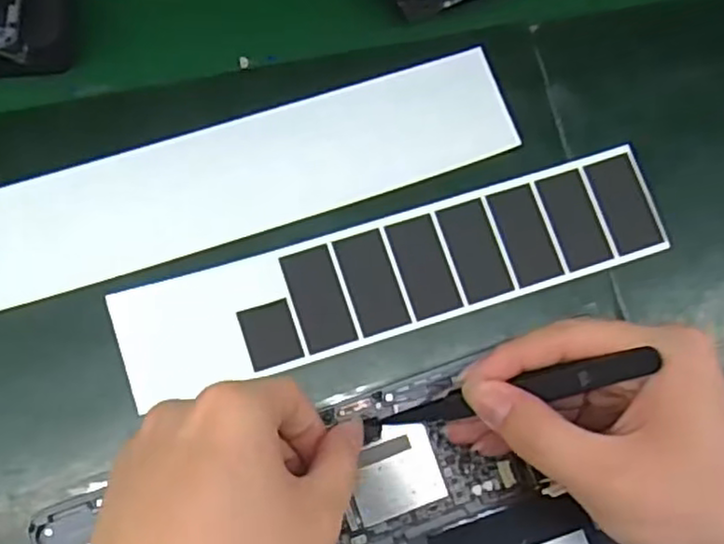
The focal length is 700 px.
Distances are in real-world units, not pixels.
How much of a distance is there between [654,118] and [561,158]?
2.15 inches

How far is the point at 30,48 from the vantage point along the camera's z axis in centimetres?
34.0

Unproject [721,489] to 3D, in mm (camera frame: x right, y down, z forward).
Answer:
(123, 75, 235)

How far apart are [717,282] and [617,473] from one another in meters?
0.166

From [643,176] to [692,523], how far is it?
0.612 ft

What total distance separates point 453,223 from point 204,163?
126 millimetres

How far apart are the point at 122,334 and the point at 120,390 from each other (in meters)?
0.026

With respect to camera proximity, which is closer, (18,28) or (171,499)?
(171,499)

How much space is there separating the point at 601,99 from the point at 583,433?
0.663 feet

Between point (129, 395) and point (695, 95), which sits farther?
point (695, 95)

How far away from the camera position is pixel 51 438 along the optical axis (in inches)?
12.11

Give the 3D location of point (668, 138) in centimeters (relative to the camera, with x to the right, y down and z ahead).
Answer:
(15.8, -6.8, 36.7)

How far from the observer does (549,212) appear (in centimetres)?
35.4

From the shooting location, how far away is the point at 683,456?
0.230m

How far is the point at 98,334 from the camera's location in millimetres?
319

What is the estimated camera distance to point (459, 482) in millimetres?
295

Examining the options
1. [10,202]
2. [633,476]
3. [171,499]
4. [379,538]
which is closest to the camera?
[171,499]

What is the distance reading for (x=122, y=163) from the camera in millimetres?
340

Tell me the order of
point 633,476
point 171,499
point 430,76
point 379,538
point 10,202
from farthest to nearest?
1. point 430,76
2. point 10,202
3. point 379,538
4. point 633,476
5. point 171,499

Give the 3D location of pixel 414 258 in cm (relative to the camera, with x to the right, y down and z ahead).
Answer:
(2.6, -0.6, 34.3)

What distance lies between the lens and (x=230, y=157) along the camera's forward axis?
35.1 centimetres

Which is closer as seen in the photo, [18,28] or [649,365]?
[649,365]

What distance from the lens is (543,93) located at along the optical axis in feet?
1.214
